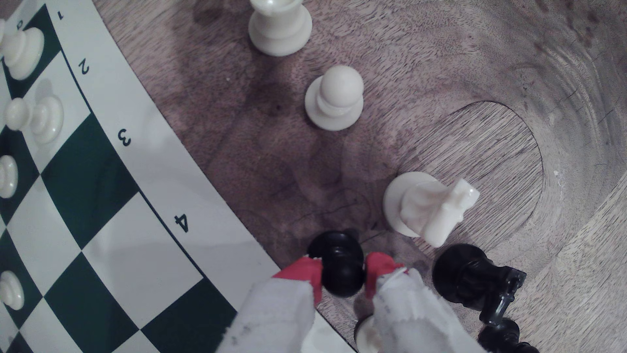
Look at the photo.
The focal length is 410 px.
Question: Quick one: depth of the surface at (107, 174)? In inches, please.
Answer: That's 4.9 in.

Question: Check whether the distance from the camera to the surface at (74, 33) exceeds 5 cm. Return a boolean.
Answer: True

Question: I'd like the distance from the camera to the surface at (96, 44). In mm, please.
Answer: Looks like 124 mm.

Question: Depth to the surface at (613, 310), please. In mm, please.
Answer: Its depth is about 147 mm.

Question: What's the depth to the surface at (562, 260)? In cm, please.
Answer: 14.2 cm or so.

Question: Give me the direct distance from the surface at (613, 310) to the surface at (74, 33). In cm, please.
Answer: About 28.9 cm.

